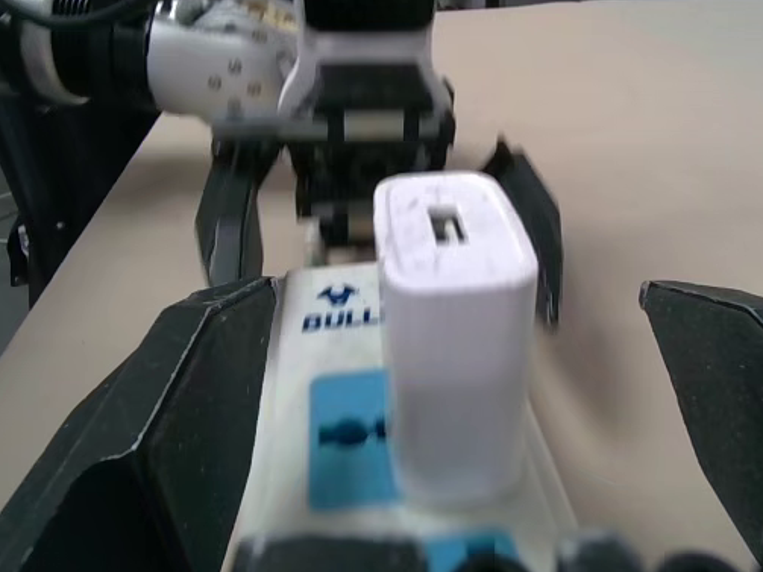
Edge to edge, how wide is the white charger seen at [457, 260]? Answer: about 1.0 inches
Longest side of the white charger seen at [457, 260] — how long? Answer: about 2.6 inches
